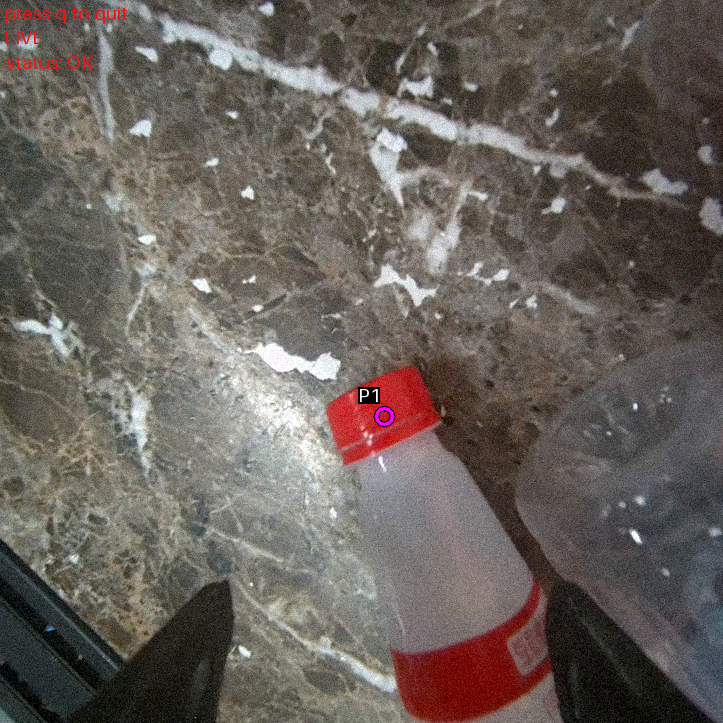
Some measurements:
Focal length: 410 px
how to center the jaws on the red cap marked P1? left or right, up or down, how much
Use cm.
right by 0.1 centimeters, up by 3.1 centimeters
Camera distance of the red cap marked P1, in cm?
10.5 centimeters
